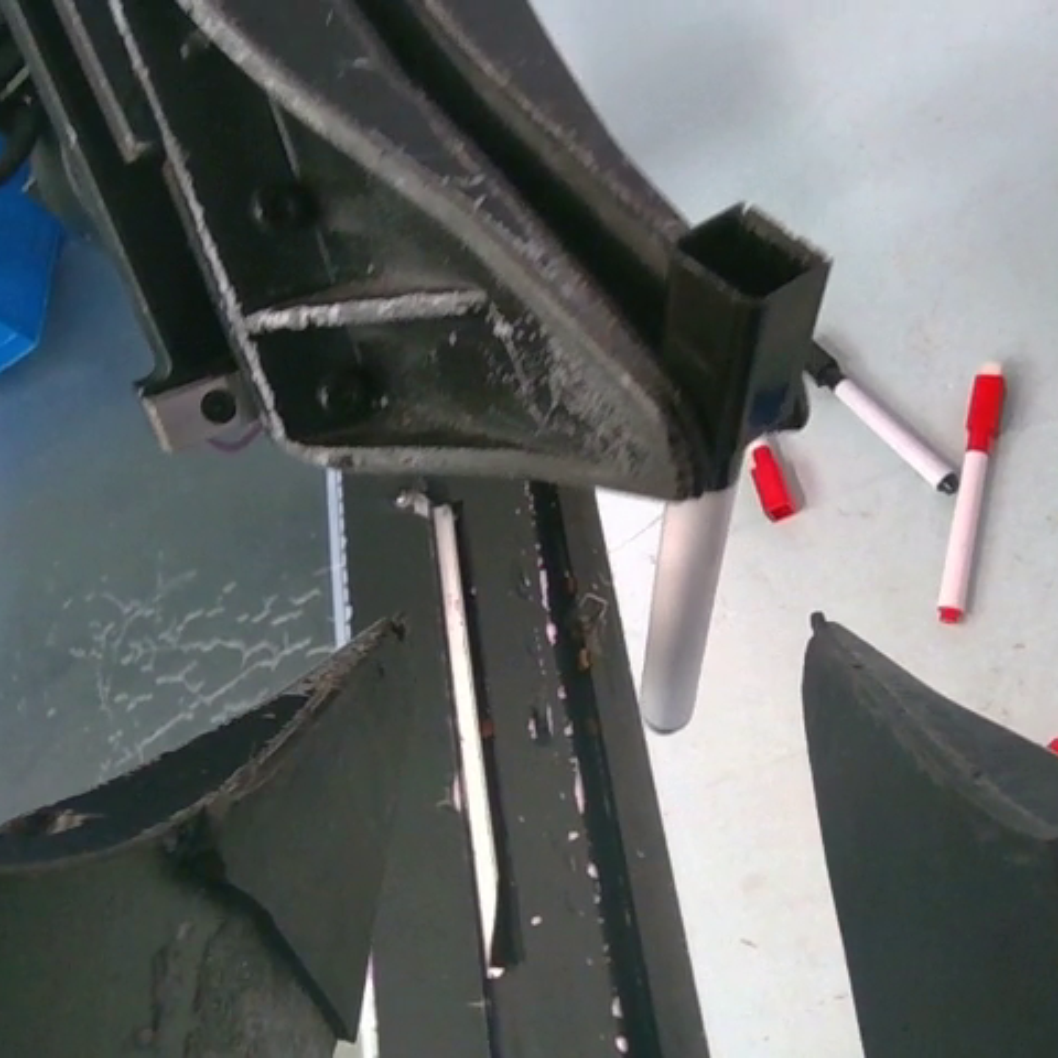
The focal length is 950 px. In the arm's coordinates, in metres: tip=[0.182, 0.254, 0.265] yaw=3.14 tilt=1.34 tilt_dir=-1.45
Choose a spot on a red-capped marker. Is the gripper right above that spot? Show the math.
Red-capped marker: at (770, 474)
Going straight down, the gripper lands at: (904, 818)
Error right in the image ≈ -0.039 m
Error up in the image ≈ 0.149 m
Image right, in the arm's axes = (cos(yaw), sin(yaw)) = (cos(3.14), sin(3.14)) = (-1.000, 0.002)
Image up, in the arm's axes = (-sin(yaw), cos(yaw)) = (-0.002, -1.000)
Move = error right × image right + error up × image up = -0.039 × (-1.000, 0.002) + 0.149 × (-0.002, -1.000) = (0.039, -0.149) m
New position = tip + move = (0.182, 0.254) + (0.039, -0.149) = (0.221, 0.105) m
Distance to move = √(0.039² + (-0.149)²) = 0.154 m
Lined up (within 0.02 m)? 0.154 ≥ 0.02, so no
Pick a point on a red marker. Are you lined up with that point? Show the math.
Red marker: at (990, 384)
Going straight down, the gripper lands at: (904, 818)
Error right in the image ≈ 0.058 m
Error up in the image ≈ 0.166 m
Image right, in the arm's axes = (cos(yaw), sin(yaw)) = (cos(3.14), sin(3.14)) = (-1.000, 0.002)
Image up, in the arm's axes = (-sin(yaw), cos(yaw)) = (-0.002, -1.000)
Move = error right × image right + error up × image up = 0.058 × (-1.000, 0.002) + 0.166 × (-0.002, -1.000) = (-0.058, -0.166) m
New position = tip + move = (0.182, 0.254) + (-0.058, -0.166) = (0.124, 0.088) m
Distance to move = √((-0.058)² + (-0.166)²) = 0.176 m
Lined up (within 0.02 m)? 0.176 ≥ 0.02, so no
